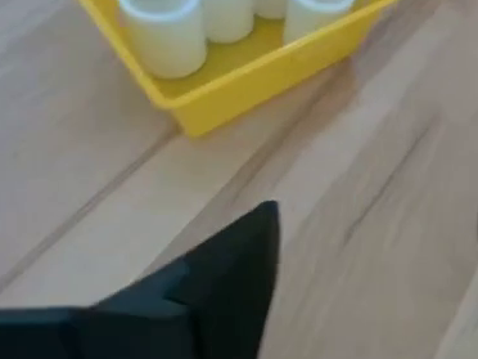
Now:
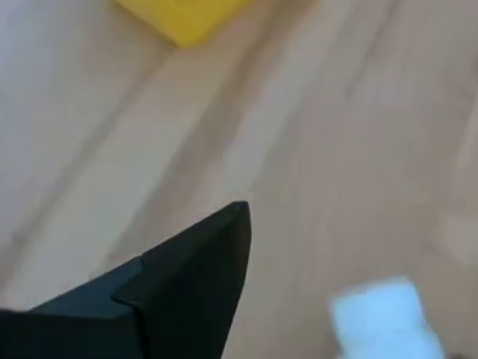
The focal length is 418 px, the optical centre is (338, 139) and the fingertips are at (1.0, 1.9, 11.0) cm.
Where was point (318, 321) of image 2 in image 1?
out of view
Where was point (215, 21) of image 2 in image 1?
[232, 115]
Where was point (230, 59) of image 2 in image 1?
[237, 159]
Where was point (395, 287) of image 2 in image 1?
out of view
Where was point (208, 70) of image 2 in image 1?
[211, 166]
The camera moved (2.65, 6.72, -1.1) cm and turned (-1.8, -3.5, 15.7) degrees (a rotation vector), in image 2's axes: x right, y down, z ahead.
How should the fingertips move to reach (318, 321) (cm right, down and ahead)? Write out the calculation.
Same point in image 1: out of view, so can't triangulate
Depth ~ 18.4 cm
Right of the camera = (x - centre x) * depth / focal length = (318 - 338) * 18.4 / 418 = -0.9 cm
Down from the camera = (y - centre y) * depth / focal length = (321 - 139) * 18.4 / 418 = 8.0 cm
Offset = (right, down, depth) - fingertips = (-0.9, 8.0, 18.4) - (1.0, 1.9, 11.0) = (-1.9, 6.1, 7.4) cm
Would the fingertips close on that exact spot? no
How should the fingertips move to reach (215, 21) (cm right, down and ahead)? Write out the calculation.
Same point in image 1: (232, 115)
Lens distortion: small
With the camera's turn undone = (232, 115) rotated by (1.8, 3.5, -15.7) degrees = (254, 128)
Disparity in y = 128 - 21 = 107 px
Pixels from centre = 128 - 139 = -11 px
Depth = (focal length * move down - pixels from centre * move ahead) / disparity = (418 * 6.72 - (-11) * (-1.1)) / 107 = (2808.96 - 12.1) / 107 = 2796.86 / 107 = 26.1 cm
Right of the camera = (x - centre x) * depth / focal length = (215 - 338) * 26.1 / 418 = -7.7 cm
Down from the camera = (y - centre y) * depth / focal length = (21 - 139) * 26.1 / 418 = -7.4 cm
Offset = (right, down, depth) - fingertips = (-7.7, -7.4, 26.1) - (1.0, 1.9, 11.0) = (-8.7, -9.3, 15.1) cm
Would the fingertips close on that exact spot? no
